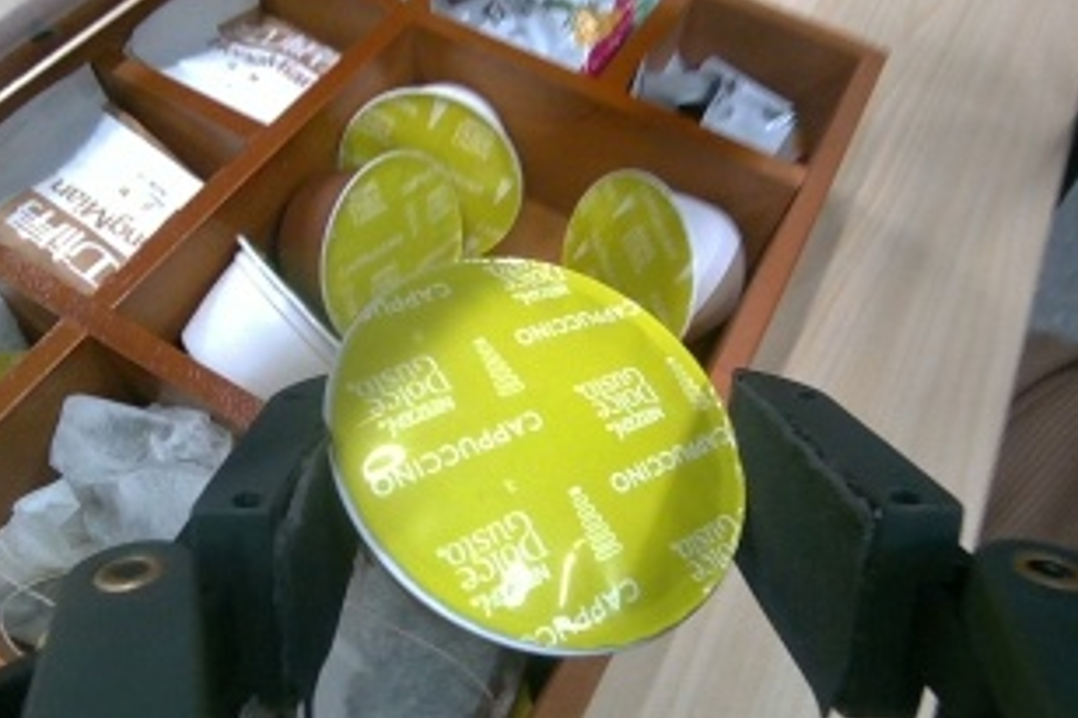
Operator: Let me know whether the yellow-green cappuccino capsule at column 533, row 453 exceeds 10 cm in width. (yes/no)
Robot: No
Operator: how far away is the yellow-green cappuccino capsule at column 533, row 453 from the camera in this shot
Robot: 8.7 cm
